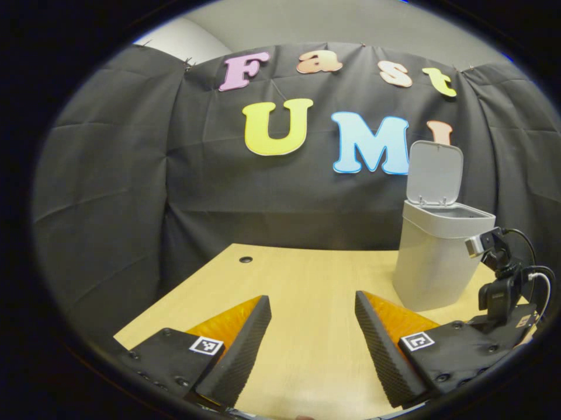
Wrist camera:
sensor-to-surface at <350, 270> distance: 62.5 cm
the surface at <229, 332> distance from viewpoint: 8.3 cm
the surface at <407, 95> range from camera: 60.7 cm
